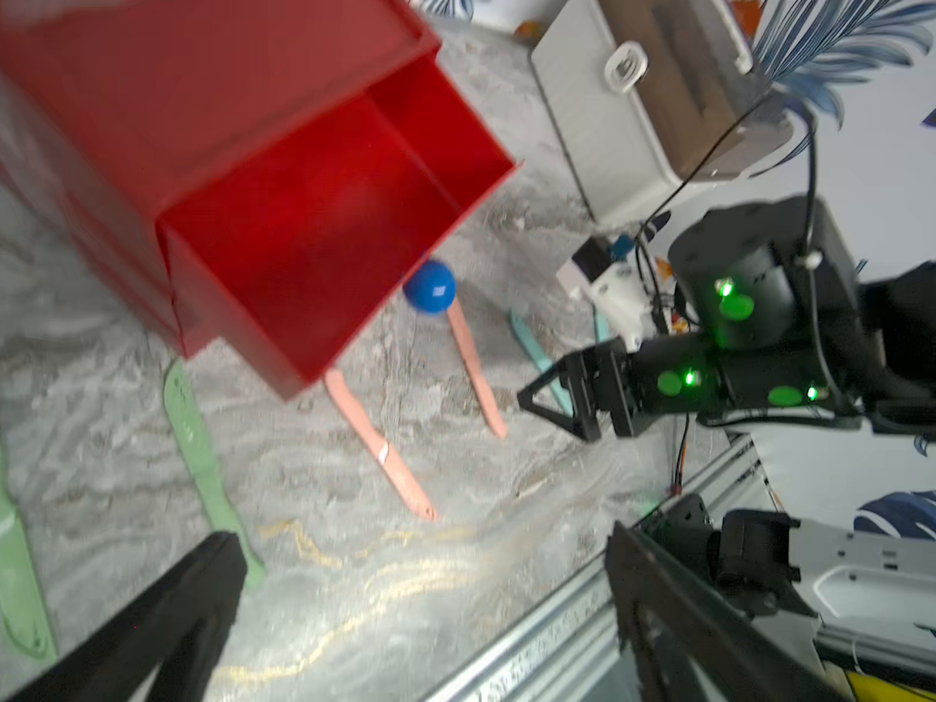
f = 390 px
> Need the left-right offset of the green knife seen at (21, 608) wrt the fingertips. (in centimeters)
About 25.1 cm left, I think.
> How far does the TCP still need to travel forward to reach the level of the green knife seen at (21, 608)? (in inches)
The green knife seen at (21, 608) is 3.3 in ahead.
